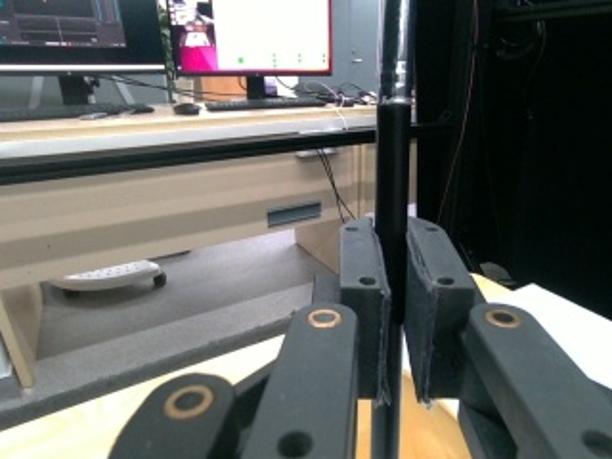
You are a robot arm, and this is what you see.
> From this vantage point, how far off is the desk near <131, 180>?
The picture puts the desk near <131, 180> at a depth of 1.27 m.
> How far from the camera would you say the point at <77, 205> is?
The z-distance from the camera to the point at <77, 205> is 1.24 m.
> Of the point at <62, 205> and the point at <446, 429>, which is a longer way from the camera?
Comparing the point at <446, 429> and the point at <62, 205>, the more distant object is the point at <62, 205>.
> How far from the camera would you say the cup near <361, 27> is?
I can't see the cup here.
